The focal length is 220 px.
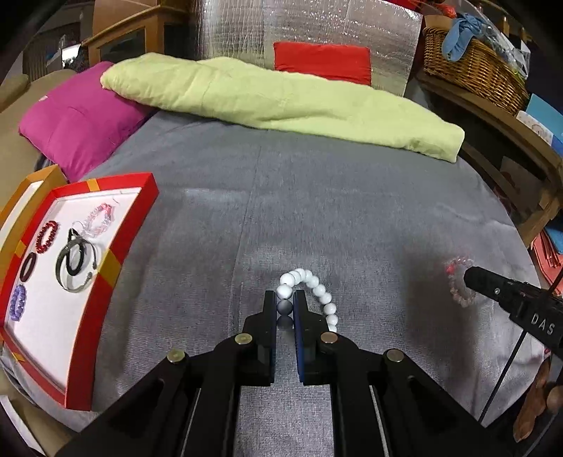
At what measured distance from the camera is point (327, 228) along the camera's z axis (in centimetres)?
21.9

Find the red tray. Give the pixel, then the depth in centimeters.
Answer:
[115,259], 15.5 centimeters

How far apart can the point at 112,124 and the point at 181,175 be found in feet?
0.882

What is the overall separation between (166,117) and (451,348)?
0.610 meters

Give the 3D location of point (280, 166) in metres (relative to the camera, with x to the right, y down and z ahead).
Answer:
(0.000, -0.104, 0.291)

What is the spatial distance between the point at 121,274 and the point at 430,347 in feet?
0.949

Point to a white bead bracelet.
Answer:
(315,288)

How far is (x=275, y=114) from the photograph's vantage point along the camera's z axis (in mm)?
358

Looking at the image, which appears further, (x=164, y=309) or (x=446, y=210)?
(x=446, y=210)

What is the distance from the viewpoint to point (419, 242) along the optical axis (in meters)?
0.216

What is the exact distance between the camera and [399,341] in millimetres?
144

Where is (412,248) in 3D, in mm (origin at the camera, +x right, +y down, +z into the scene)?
(146, 8, 208)

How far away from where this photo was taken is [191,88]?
311 millimetres

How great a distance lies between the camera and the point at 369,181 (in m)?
0.285

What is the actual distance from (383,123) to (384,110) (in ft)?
0.147

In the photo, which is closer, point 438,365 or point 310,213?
point 438,365

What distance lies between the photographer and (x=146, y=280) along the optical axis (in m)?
0.163

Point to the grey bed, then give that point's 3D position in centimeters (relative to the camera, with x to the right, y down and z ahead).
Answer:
(317, 211), at (4.0, -3.3, 23.6)

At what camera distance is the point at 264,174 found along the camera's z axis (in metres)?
0.276

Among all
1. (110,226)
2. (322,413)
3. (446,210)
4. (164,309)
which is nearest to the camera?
(322,413)
